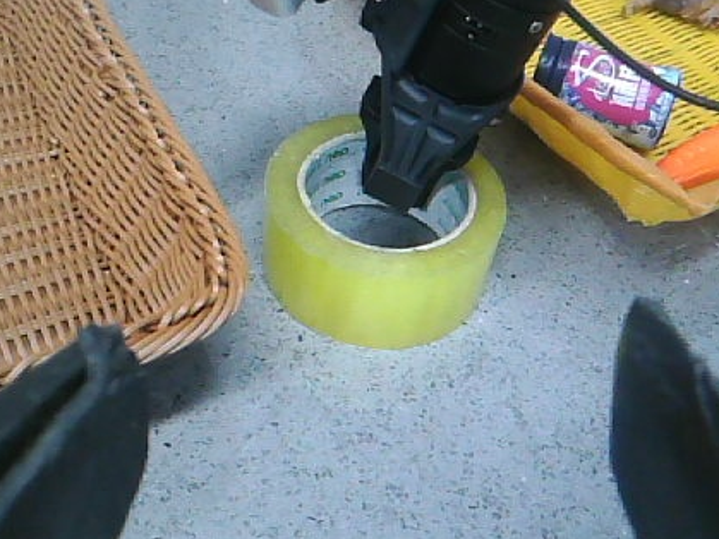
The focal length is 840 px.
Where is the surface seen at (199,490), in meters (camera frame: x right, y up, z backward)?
(-0.059, -0.082, -0.326)

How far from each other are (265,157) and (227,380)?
146 mm

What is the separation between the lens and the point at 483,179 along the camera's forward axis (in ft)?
1.280

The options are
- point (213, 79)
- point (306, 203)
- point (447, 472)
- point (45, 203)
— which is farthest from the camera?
point (213, 79)

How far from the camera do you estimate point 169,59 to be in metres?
0.510

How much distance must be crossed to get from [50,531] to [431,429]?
0.276m

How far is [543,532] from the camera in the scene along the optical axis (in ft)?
1.075

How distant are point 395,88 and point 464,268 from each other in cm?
8.2

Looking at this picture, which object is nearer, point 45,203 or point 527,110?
point 45,203

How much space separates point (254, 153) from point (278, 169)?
0.085 metres

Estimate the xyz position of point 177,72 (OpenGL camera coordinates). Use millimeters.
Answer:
(-108, 117, -501)

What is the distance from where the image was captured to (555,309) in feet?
1.328

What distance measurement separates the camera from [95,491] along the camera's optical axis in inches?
3.83

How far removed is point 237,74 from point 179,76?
34 millimetres

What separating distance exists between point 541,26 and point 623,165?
0.338 ft

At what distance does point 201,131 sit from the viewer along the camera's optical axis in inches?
18.35

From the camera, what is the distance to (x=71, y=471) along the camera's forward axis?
9.1cm

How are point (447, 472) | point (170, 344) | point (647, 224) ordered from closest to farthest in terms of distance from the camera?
point (170, 344), point (447, 472), point (647, 224)

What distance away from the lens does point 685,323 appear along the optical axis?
16.02 inches

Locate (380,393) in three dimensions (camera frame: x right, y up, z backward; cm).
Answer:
(0.9, -5.3, -36.4)

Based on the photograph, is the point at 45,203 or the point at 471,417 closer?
the point at 471,417

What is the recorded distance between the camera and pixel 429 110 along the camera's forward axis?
1.103 ft

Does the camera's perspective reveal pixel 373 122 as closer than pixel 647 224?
Yes
